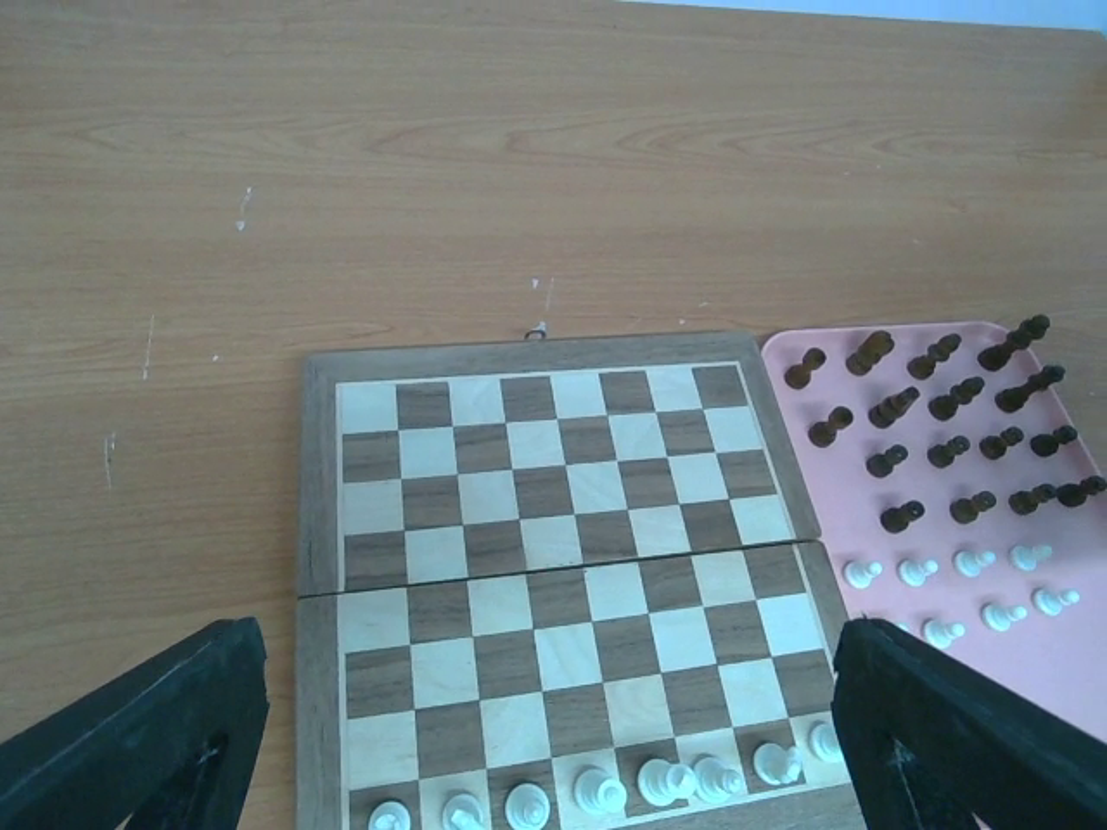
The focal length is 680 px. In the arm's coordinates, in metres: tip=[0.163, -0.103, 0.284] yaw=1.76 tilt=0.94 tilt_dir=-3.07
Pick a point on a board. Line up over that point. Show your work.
Board: pixel (490, 683)
Where the gripper would land: (470, 744)
Error right in the image ~ 0.008 m
Error up in the image ~ 0.027 m
Image right, in the arm's axes = (cos(yaw), sin(yaw)) = (cos(1.76), sin(1.76)) = (-0.188, 0.982)
Image up, in the arm's axes = (-sin(yaw), cos(yaw)) = (-0.982, -0.188)
Move = error right * image right + error up * image up = 0.008 * (-0.188, 0.982) + 0.027 * (-0.982, -0.188) = (-0.028, 0.003) m
New position = tip + move = (0.163, -0.103) + (-0.028, 0.003) = (0.135, -0.100) m
Distance to move = sqrt((-0.028)**2 + 0.003**2) = 0.028 m
Lined up before moving (within 0.02 m)? 0.028 >= 0.02, so no
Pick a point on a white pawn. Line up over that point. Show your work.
White pawn: pixel (720, 782)
Where the gripper would land: (470, 744)
Error right in the image ~ 0.110 m
Error up in the image ~ -0.016 m
Image right, in the arm's axes = (cos(yaw), sin(yaw)) = (cos(1.76), sin(1.76)) = (-0.188, 0.982)
Image up, in the arm's axes = (-sin(yaw), cos(yaw)) = (-0.982, -0.188)
Move = error right * image right + error up * image up = 0.110 * (-0.188, 0.982) + (-0.016) * (-0.982, -0.188) = (-0.005, 0.111) m
New position = tip + move = (0.163, -0.103) + (-0.005, 0.111) = (0.158, 0.008) m
Distance to move = sqrt((-0.005)**2 + 0.111**2) = 0.111 m
Lined up before moving (within 0.02 m)? 0.111 >= 0.02, so no
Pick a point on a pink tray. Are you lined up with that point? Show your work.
Pink tray: pixel (1047, 657)
Where the gripper would land: (470, 744)
Error right in the image ~ 0.338 m
Error up in the image ~ 0.048 m
Image right, in the arm's axes = (cos(yaw), sin(yaw)) = (cos(1.76), sin(1.76)) = (-0.188, 0.982)
Image up, in the arm's axes = (-sin(yaw), cos(yaw)) = (-0.982, -0.188)
Move = error right * image right + error up * image up = 0.338 * (-0.188, 0.982) + 0.048 * (-0.982, -0.188) = (-0.111, 0.323) m
New position = tip + move = (0.163, -0.103) + (-0.111, 0.323) = (0.052, 0.220) m
Distance to move = sqrt((-0.111)**2 + 0.323**2) = 0.342 m
Lined up (within 0.02 m)? 0.342 >= 0.02, so no
